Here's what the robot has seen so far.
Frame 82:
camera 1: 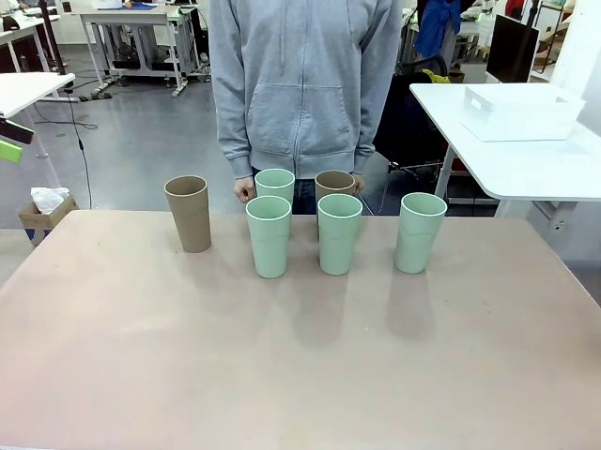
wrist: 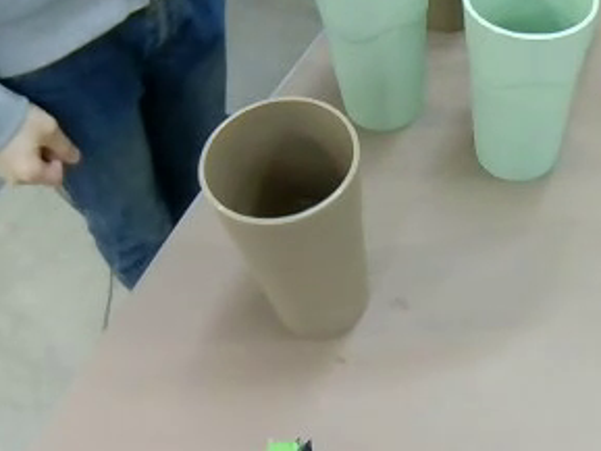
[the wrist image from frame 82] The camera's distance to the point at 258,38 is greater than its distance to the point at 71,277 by 36 cm.
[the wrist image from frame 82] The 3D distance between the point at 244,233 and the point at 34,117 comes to 43 cm.
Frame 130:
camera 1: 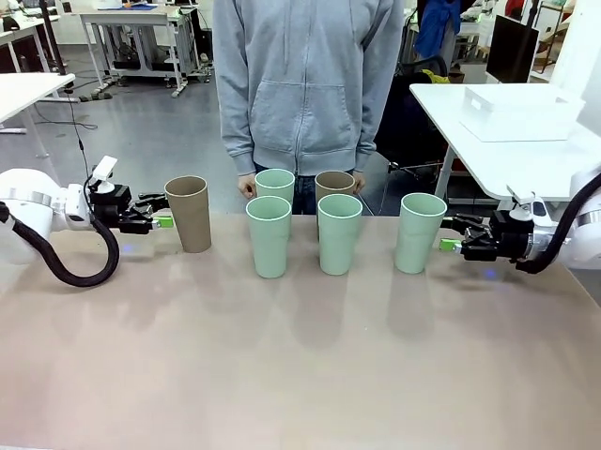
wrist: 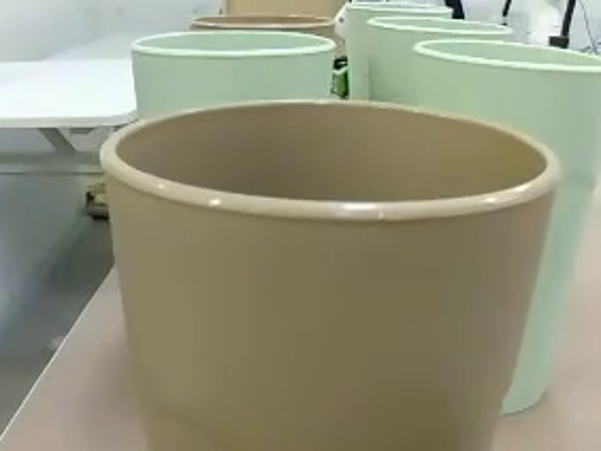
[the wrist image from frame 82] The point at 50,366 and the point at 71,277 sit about 23 cm from each other.
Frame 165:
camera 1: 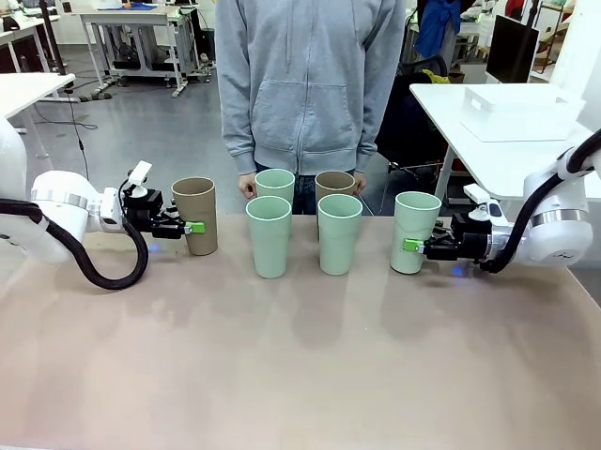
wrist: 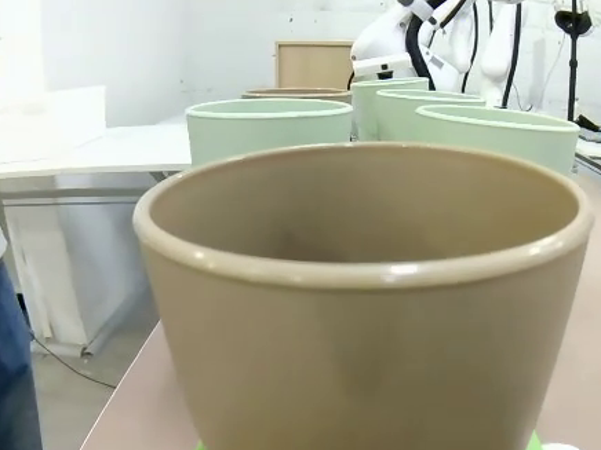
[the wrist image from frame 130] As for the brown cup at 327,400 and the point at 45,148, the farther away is the point at 45,148.
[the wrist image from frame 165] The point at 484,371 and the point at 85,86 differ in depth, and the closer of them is the point at 484,371.
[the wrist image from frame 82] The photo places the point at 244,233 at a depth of 40 cm.
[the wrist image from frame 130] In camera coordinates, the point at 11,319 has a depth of 244 cm.
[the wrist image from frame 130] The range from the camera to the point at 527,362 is 33 cm.
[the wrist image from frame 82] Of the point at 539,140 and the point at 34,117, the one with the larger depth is the point at 34,117.
